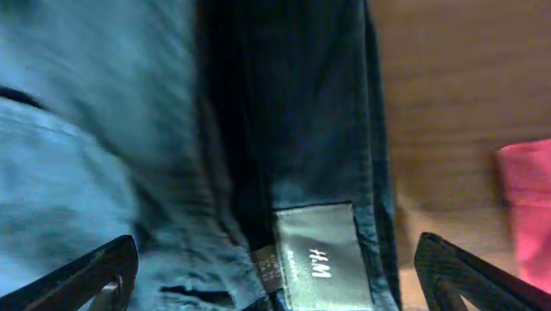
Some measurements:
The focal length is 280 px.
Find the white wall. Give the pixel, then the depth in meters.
Not in view.

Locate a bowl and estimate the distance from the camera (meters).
Not in view.

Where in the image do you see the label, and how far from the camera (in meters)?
x=313, y=252, 0.12m

